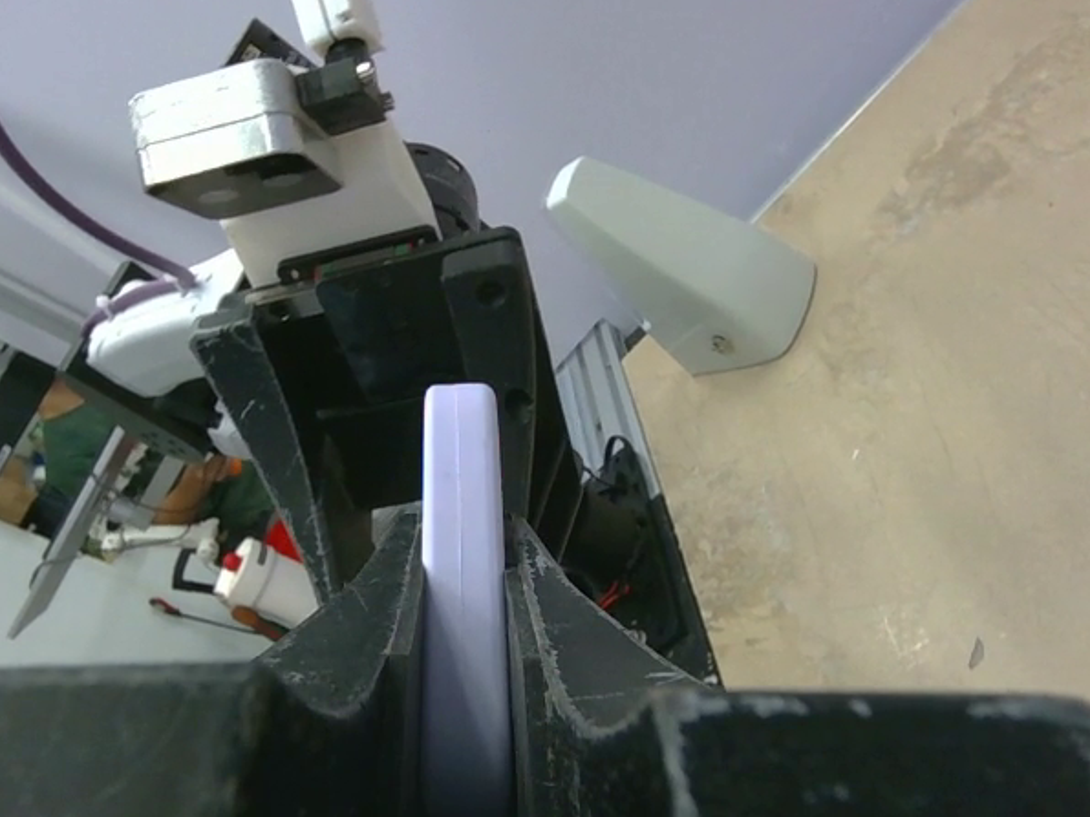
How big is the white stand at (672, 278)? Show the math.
True span ≈ 18.6 cm
Edge pixels: (564, 233), (798, 331)
Span in the image = √((798 - 564)² + (331 - 233)²) = 254 px
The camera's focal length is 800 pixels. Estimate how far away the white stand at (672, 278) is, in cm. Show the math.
Distance from the camera = focal length × true span / span in the image = 800 × 18.6 / 254 = 58.6 cm
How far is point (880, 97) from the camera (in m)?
0.625
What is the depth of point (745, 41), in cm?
66.3
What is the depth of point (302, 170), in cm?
19.0
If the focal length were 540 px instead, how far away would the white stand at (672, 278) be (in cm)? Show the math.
Distance from the camera = focal length × true span / span in the image = 540 × 18.6 / 254 = 39.5 cm
